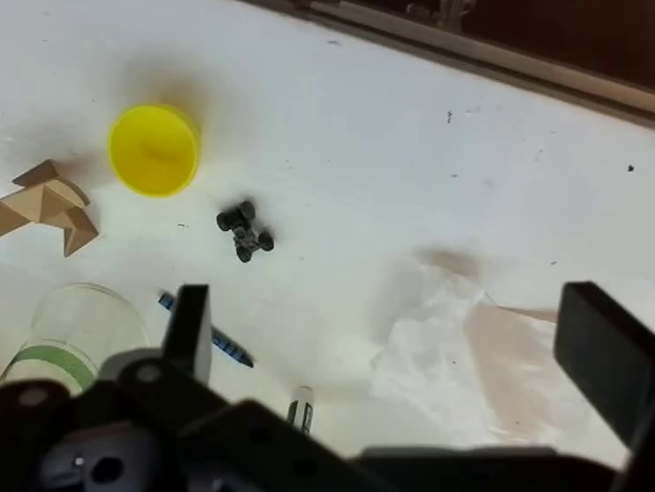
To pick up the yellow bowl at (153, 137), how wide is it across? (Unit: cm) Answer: About 5.9 cm.
